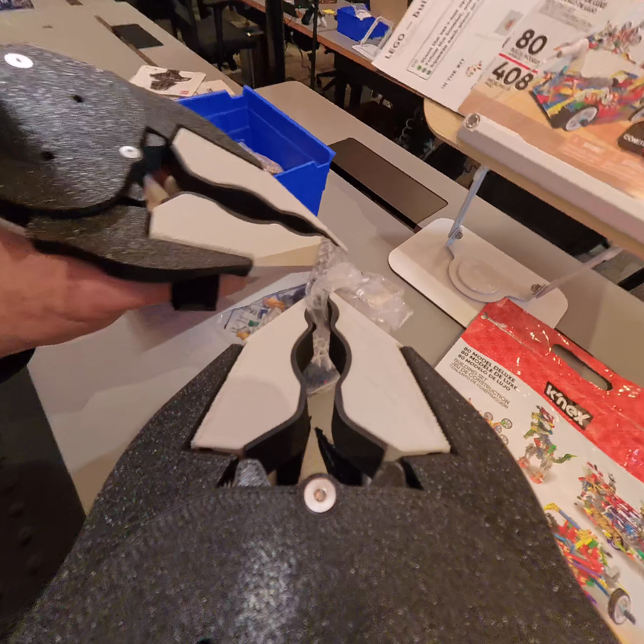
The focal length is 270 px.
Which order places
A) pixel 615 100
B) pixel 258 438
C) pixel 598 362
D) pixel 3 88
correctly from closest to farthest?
pixel 258 438, pixel 3 88, pixel 615 100, pixel 598 362

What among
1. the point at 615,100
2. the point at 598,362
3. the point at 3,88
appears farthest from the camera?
the point at 598,362

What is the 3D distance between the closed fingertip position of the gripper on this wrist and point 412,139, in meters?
2.114

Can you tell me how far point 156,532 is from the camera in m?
0.046

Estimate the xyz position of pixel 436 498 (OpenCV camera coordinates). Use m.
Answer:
(0.022, 0.034, 0.051)

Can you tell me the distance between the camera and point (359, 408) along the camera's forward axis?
0.073 m

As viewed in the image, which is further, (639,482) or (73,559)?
(639,482)

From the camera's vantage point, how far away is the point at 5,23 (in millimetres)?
974

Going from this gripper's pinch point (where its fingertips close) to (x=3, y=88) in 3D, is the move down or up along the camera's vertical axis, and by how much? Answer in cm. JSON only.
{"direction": "up", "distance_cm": 6.4}

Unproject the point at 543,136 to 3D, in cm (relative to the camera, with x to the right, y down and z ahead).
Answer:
(19.4, -16.3, 23.7)

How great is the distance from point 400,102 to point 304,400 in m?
2.098

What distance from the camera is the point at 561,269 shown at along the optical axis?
1.377 ft

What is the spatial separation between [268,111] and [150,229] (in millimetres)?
398

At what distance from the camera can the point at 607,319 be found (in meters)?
0.377

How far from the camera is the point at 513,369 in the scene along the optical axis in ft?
1.011

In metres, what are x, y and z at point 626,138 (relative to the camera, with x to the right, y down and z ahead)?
(0.242, -0.146, 0.215)

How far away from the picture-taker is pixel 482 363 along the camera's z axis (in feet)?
1.022

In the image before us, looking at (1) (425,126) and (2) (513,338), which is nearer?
(2) (513,338)

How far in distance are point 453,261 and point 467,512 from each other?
1.317 ft

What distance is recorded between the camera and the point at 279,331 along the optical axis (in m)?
0.102

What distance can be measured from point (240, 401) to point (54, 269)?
9.7 cm

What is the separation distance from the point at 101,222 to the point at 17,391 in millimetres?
277

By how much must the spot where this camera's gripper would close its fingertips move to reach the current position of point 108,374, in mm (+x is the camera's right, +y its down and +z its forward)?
(-223, 69, 128)

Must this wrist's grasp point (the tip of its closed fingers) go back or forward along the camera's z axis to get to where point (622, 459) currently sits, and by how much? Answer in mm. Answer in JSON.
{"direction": "forward", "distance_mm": 121}

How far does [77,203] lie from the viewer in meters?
0.091

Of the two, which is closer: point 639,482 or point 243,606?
point 243,606

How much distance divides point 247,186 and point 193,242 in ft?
0.146
